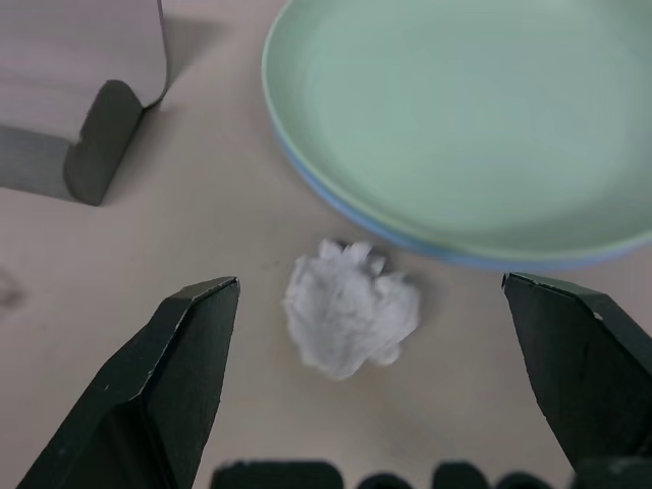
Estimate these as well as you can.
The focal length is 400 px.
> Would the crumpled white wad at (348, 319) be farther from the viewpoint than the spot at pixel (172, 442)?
yes
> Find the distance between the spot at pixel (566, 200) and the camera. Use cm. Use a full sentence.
From where the picture was taken, the spot at pixel (566, 200) is about 16.8 cm away.
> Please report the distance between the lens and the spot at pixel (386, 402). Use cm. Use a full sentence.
The camera is separated from the spot at pixel (386, 402) by 13.8 cm.
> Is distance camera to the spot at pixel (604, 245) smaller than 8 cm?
no
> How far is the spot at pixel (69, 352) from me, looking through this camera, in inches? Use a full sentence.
From the viewpoint of this photo, the spot at pixel (69, 352) is 5.9 in away.
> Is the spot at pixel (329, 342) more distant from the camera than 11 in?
no
